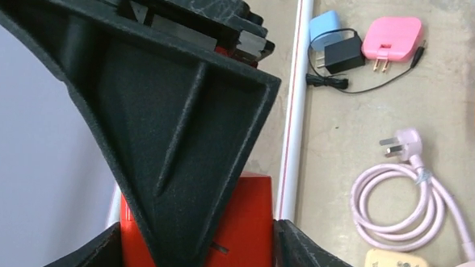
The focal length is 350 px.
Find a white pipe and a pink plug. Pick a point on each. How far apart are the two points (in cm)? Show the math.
White pipe: at (286, 200), depth ≈ 45.7 cm
Pink plug: at (396, 32), depth ≈ 44.2 cm
Gap in the image plane ≈ 25.7 cm
Depth gap = 45.7 − 44.2 = 1.5 cm
Distance = √(gap in the image plane² + depth gap²) = √(25.7² + 1.5²) = 25.7 cm
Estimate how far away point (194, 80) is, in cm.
10.7
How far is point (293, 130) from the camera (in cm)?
48.3
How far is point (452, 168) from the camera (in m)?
0.373
